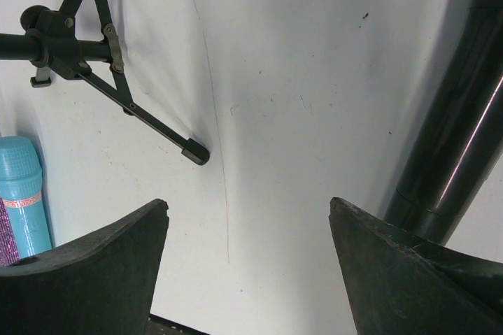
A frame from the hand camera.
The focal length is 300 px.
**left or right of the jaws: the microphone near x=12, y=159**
left

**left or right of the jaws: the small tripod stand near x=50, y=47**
left

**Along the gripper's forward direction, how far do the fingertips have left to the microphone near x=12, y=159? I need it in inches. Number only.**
4.6

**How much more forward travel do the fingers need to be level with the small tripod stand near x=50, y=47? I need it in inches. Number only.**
3.6

